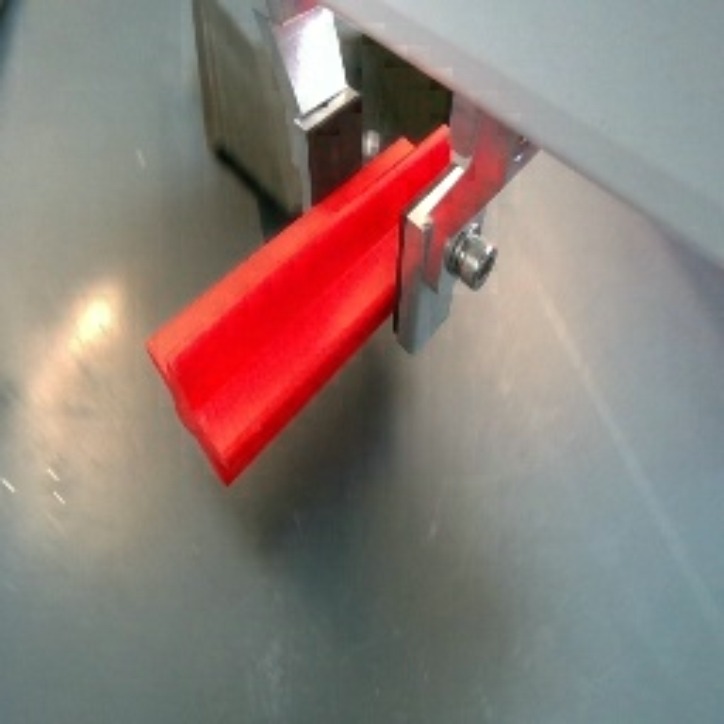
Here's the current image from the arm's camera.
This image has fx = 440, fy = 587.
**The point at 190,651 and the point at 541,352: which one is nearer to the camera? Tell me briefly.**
The nearer one is the point at 190,651.

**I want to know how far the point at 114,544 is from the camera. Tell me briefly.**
Roughly 13.6 cm from the viewpoint.

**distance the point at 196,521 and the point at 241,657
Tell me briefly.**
I'd say 3.5 cm.

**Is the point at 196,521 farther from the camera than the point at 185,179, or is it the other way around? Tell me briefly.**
I'd go with the point at 185,179.

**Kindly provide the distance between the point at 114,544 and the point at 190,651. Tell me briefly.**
Around 3.6 cm, point to point.

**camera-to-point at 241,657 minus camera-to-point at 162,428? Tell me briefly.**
Just about -3.1 cm.

